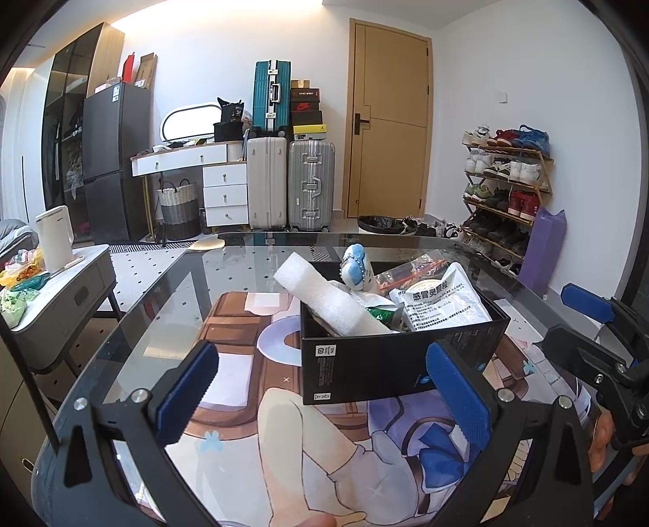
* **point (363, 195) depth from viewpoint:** 237.5 centimetres
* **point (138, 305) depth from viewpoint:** 28.0 centimetres
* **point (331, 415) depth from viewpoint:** 17.0 centimetres
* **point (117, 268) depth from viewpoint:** 128.9 centimetres
